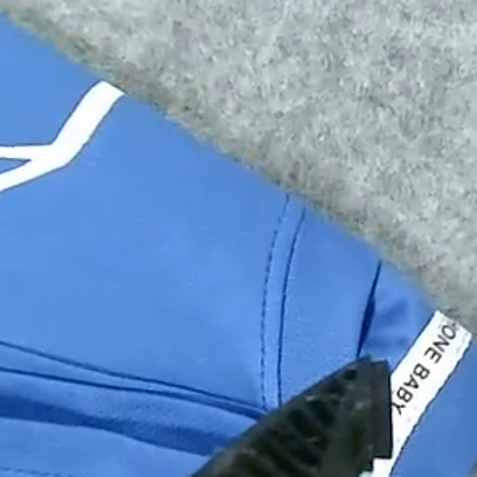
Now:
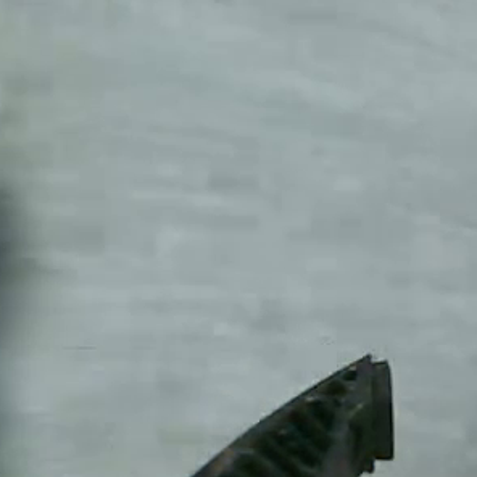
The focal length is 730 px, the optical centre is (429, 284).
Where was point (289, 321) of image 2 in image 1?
out of view
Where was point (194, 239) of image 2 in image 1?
out of view
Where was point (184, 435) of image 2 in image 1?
out of view
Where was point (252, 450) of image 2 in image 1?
on the gripper
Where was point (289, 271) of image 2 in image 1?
out of view
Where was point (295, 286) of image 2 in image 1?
out of view
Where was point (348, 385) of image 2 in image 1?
on the gripper
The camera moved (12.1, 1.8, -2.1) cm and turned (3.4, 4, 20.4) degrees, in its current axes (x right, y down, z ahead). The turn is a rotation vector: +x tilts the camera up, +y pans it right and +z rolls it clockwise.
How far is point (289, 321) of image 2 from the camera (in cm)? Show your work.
Match in image 1: out of view, so can't triangulate
Estimated depth ≈ 22.7 cm
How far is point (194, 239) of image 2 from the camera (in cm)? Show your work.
Match in image 1: out of view, so can't triangulate
Estimated depth ≈ 22.2 cm
